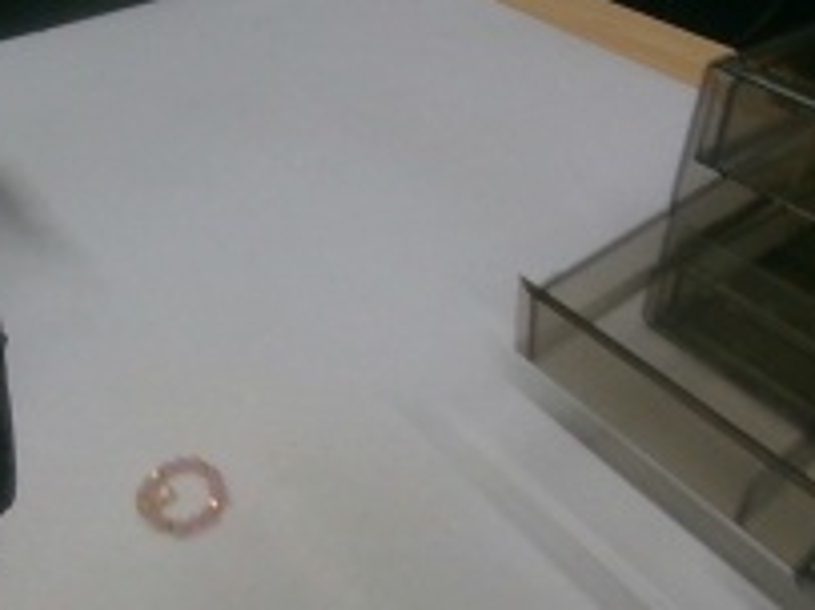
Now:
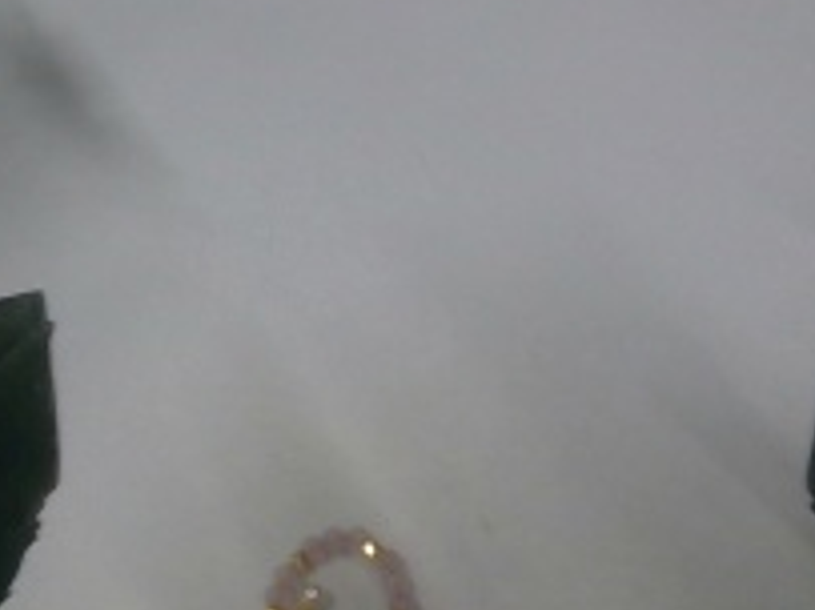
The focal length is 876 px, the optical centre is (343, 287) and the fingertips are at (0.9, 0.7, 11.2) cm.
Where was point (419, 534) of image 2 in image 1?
[234, 459]
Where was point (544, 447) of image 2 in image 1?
[313, 413]
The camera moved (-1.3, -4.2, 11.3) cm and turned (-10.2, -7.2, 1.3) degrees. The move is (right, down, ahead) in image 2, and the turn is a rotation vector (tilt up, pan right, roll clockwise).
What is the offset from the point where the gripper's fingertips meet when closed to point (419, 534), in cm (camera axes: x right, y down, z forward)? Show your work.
Match in image 1: (234, 459)
Lens distortion: small
Without the rotation = (234, 459) rotated by (10.2, 7.2, -1.3) degrees = (348, 301)
Shift in y = 301 - 534 = -233 px
Pixels from centre = 301 - 287 = 14 px
Depth = (focal length * move down - pixels from centre * move ahead) / shift = (876 * (-4.2) - 14 * 11.3) / (-233) = (-3679.2 - 158.2) / (-233) = -3837.4 / (-233) = 16.5 cm
Right of the camera = (x - centre x) * depth / focal length = (419 - 343) * 16.5 / 876 = 1.4 cm
Down from the camera = (y - centre y) * depth / focal length = (534 - 287) * 16.5 / 876 = 4.7 cm
From the fingertips = (right, down, depth) - fingertips = (1.4, 4.7, 16.5) - (0.9, 0.7, 11.2) = (0.5, 4.0, 5.3) cm
Would closing now pinch that exact spot? no
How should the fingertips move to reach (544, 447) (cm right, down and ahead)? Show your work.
Match in image 1: (313, 413)
Lens distortion: small
Without the rotation = (313, 413) rotated by (10.2, 7.2, -1.3) degrees = (424, 256)
Shift in y = 256 - 447 = -191 px
Pixels from centre = 256 - 287 = -31 px
Depth = (focal length * move down - pixels from centre * move ahead) / shift = (876 * (-4.2) - (-31) * 11.3) / (-191) = (-3679.2 - (-350.3)) / (-191) = -3328.9 / (-191) = 17.4 cm
Right of the camera = (x - centre x) * depth / focal length = (544 - 343) * 17.4 / 876 = 4.0 cm
Down from the camera = (y - centre y) * depth / focal length = (447 - 287) * 17.4 / 876 = 3.2 cm
From the fingertips = (right, down, depth) - fingertips = (4.0, 3.2, 17.4) - (0.9, 0.7, 11.2) = (3.1, 2.5, 6.2) cm
Would closing now pinch that exact spot? no
